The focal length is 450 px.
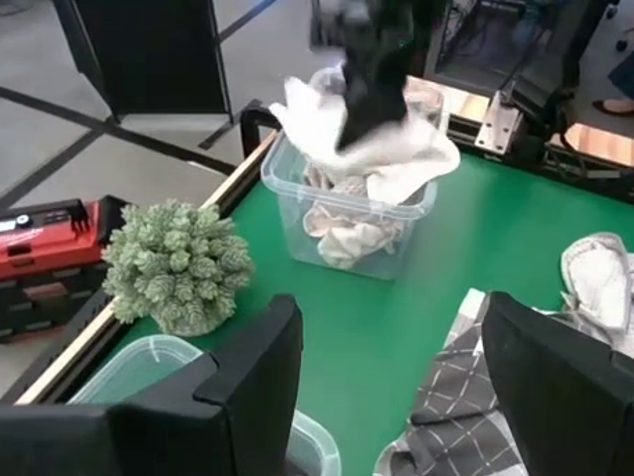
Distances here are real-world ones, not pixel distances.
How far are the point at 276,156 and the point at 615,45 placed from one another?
9.873 ft

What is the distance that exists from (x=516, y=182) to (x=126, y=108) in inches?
74.88

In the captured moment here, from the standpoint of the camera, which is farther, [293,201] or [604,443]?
[293,201]

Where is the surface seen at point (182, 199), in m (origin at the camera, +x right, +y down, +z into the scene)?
(-0.527, -0.153, 1.813)

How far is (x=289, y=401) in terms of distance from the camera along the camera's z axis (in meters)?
0.09

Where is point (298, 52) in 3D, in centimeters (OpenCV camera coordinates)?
(-10.0, -106.3, 257.8)

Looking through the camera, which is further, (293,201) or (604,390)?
(293,201)

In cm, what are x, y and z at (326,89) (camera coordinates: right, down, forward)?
(1.1, -16.6, 50.4)

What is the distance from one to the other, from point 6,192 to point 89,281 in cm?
87.3

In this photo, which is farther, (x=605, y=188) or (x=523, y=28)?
(x=523, y=28)

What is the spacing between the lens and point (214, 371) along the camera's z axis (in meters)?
0.07

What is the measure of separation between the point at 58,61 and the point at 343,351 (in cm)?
263.9

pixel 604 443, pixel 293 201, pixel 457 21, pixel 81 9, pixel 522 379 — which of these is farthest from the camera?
pixel 457 21

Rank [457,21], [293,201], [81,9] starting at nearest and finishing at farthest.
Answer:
[293,201] → [81,9] → [457,21]

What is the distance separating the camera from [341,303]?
0.55 m

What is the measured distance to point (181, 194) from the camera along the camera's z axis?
6.015ft

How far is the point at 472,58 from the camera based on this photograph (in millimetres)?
2264

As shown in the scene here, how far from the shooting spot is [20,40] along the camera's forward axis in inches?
103.39

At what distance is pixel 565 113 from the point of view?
0.64m

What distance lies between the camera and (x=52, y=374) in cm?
46.7

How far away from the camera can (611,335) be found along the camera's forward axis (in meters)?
0.50

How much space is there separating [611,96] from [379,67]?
2426 mm

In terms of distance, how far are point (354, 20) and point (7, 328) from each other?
1393 millimetres
